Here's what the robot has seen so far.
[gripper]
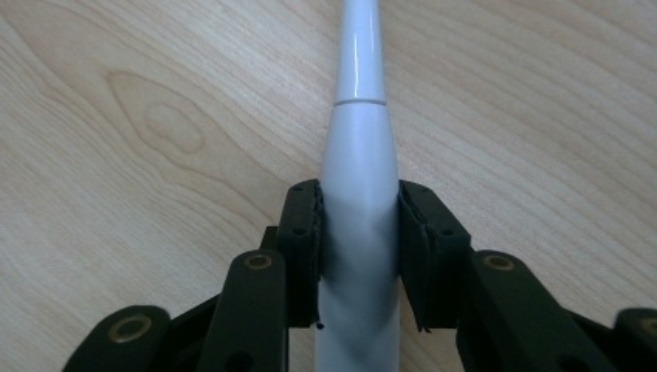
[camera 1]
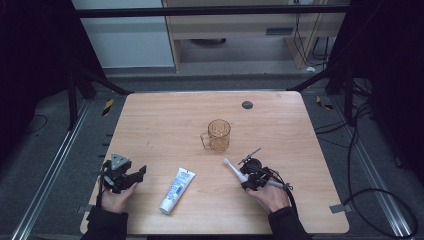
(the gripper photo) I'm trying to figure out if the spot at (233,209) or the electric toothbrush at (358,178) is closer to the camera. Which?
The electric toothbrush at (358,178).
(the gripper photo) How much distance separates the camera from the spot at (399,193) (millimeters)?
93 mm.
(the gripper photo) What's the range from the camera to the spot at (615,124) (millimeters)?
115 mm.
